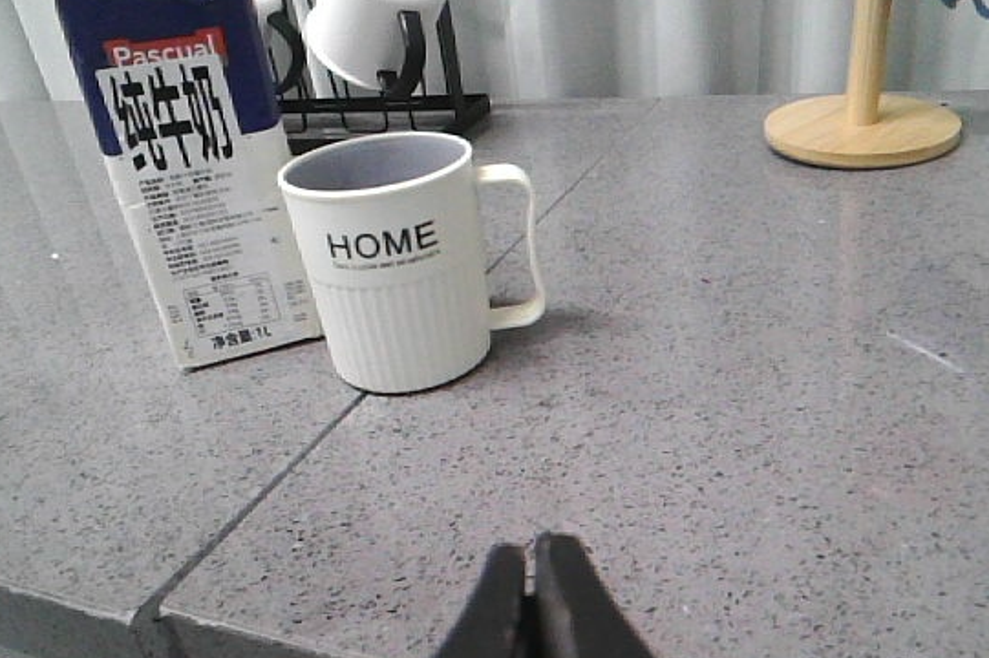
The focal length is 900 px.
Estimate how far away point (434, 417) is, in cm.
38.1
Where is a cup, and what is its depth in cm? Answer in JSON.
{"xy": [410, 264], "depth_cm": 36.5}
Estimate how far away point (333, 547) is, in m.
0.32
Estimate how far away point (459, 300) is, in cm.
38.7
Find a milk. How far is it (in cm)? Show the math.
Position in the image: (180, 156)
Edge pixels: (107, 165), (282, 122)
Size in pixels = √((282 - 107)² + (165 - 122)²) = 180 px
Physical size ≈ 7.6 cm
Distance = focal length · physical size / size in pixels = 900 · 7.6 / 180 = 38.0 cm
